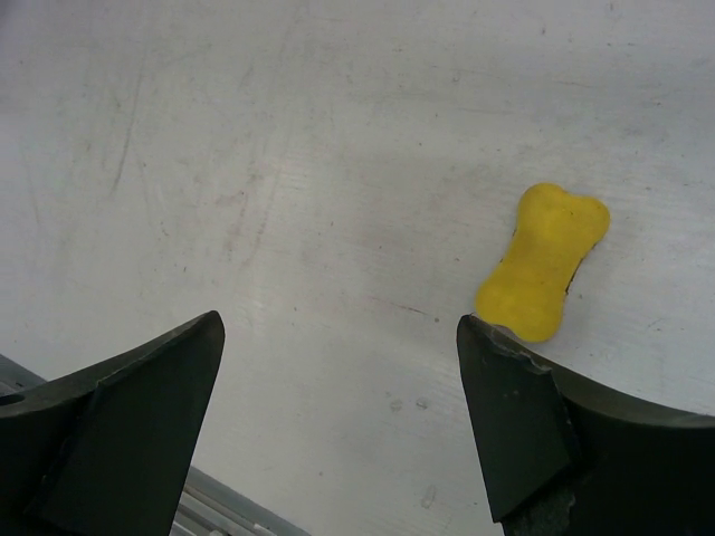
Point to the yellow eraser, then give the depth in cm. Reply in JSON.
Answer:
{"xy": [544, 262], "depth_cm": 20.2}

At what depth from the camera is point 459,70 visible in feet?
0.778

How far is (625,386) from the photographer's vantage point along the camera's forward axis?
20.6cm

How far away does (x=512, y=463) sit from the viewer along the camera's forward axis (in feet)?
0.316

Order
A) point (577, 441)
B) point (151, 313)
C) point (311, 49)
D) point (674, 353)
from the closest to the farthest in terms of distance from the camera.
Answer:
1. point (577, 441)
2. point (674, 353)
3. point (311, 49)
4. point (151, 313)

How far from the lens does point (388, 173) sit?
9.97 inches

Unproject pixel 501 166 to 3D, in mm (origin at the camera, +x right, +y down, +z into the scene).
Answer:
(75, -57, 229)

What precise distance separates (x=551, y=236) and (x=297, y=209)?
15.0cm

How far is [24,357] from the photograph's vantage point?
38.9 cm

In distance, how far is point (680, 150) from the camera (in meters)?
0.198

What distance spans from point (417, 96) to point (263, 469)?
0.252 metres

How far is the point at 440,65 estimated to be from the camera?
0.241 m

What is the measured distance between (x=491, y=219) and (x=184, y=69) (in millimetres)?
245

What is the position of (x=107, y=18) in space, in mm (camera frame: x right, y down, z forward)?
(-201, -206, 348)

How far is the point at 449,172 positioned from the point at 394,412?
13.9 centimetres

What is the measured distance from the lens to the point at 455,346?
238 millimetres

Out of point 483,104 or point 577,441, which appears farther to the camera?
point 483,104

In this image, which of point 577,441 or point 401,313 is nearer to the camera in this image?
point 577,441
